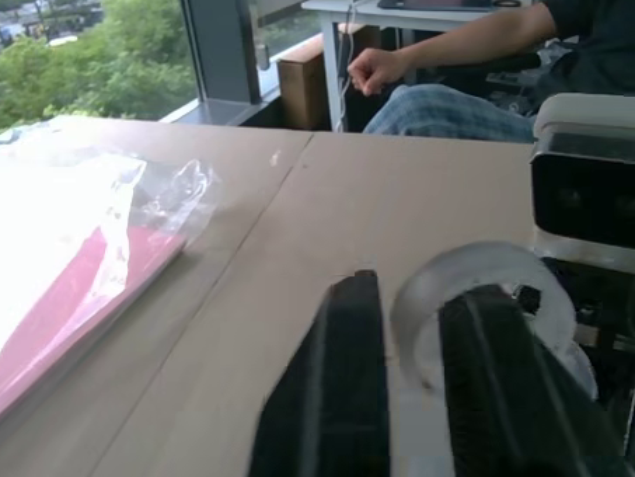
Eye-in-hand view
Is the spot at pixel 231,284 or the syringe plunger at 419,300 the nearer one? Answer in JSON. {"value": "syringe plunger at 419,300"}
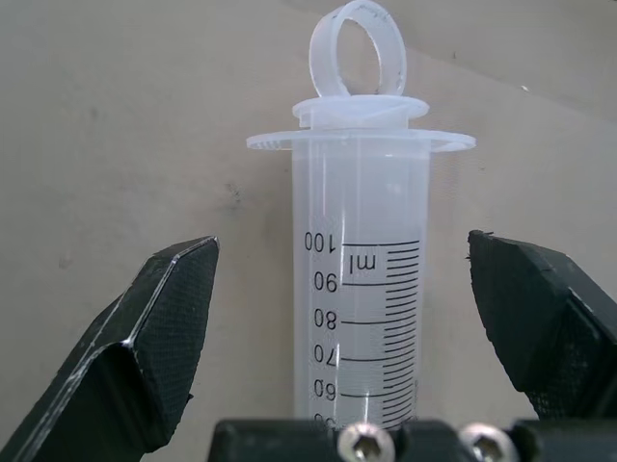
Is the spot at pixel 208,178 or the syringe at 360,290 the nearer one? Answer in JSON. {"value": "syringe at 360,290"}
